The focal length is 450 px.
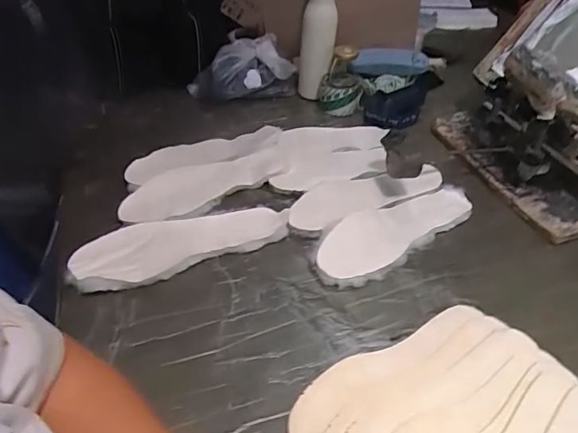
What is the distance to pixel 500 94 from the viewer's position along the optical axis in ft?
2.327

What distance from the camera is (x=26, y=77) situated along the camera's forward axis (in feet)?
2.439

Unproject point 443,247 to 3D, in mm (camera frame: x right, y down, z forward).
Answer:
(219, 45, 634)

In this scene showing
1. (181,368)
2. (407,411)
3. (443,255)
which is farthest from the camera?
(443,255)

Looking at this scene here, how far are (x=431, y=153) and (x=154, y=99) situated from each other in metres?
0.652

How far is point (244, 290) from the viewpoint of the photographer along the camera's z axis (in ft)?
1.906

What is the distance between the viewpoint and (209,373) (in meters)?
0.498

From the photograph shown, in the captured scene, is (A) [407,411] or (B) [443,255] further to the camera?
(B) [443,255]

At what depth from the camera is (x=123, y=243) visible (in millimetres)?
626

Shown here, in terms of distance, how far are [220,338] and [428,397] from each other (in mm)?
239

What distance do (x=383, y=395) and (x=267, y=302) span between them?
18.3 cm

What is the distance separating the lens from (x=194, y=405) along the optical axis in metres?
0.469

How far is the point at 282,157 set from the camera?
748 mm

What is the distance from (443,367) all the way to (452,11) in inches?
46.71

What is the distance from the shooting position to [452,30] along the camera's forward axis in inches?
51.77

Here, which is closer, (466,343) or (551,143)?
(466,343)

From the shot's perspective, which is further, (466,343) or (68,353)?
(466,343)

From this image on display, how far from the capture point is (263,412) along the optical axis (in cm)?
45.9

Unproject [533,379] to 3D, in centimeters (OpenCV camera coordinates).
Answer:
(25.4, 16.9, 46.4)

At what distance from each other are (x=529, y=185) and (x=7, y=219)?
110.7 cm

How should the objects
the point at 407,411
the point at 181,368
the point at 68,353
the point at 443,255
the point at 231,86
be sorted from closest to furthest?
1. the point at 68,353
2. the point at 407,411
3. the point at 181,368
4. the point at 443,255
5. the point at 231,86

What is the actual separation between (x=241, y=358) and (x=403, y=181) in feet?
1.254

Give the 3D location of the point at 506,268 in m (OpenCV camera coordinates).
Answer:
(0.290, 0.069, 0.596)
